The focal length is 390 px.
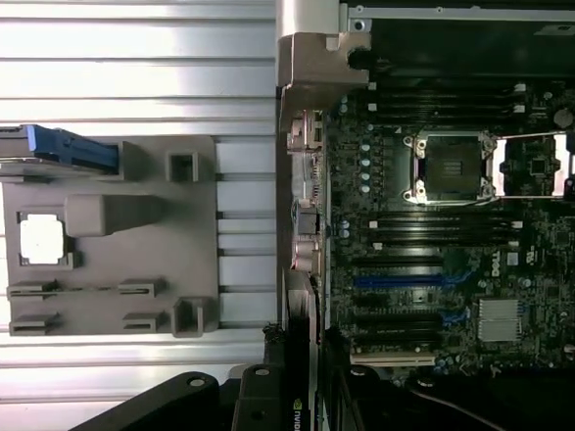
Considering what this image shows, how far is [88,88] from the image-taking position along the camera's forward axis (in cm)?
40.1

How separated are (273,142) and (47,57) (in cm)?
25.1

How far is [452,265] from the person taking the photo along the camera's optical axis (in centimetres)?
39.9

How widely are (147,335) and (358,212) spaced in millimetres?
261

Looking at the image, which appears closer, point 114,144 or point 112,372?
point 114,144

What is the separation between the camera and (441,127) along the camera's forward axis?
0.392m

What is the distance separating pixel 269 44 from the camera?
0.402 m

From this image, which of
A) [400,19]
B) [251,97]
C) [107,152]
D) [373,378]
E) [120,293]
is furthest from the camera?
[251,97]

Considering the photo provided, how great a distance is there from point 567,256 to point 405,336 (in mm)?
193

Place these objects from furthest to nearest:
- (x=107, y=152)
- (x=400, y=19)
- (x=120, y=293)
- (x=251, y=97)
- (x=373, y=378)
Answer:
(x=251, y=97) → (x=120, y=293) → (x=107, y=152) → (x=400, y=19) → (x=373, y=378)

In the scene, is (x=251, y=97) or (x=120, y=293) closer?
(x=120, y=293)

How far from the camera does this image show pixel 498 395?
355 mm

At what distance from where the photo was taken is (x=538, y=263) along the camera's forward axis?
40.4cm

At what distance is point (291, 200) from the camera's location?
0.393 meters

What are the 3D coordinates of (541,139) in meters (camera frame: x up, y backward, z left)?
(0.079, -0.397, -0.262)

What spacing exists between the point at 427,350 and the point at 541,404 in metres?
0.105

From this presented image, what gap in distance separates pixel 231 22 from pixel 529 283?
1.347ft

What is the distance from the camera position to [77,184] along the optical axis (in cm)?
39.5

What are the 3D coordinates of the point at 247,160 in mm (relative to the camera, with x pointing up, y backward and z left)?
(58, -409, 42)

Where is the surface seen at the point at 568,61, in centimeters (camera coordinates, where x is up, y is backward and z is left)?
(13.8, -34.5, -25.1)

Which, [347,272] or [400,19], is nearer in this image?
[400,19]

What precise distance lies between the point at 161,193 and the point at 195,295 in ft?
0.371

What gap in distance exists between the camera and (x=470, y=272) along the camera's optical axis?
394mm
